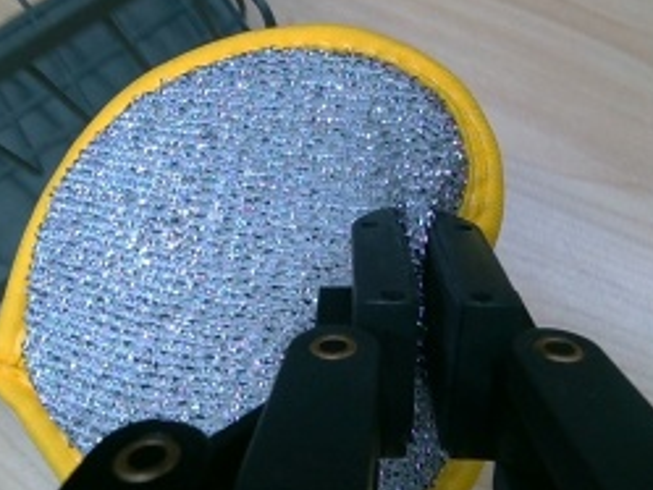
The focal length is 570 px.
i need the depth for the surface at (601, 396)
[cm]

I'd estimate 6.1 cm.

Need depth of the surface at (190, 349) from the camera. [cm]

Somewhere near 11.6 cm.

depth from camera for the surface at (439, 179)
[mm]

It's 118 mm away.

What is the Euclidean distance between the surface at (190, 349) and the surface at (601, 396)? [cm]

roughly 8.0 cm

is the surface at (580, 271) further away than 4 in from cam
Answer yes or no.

Yes

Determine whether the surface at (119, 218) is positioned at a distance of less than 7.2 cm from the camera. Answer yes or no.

No

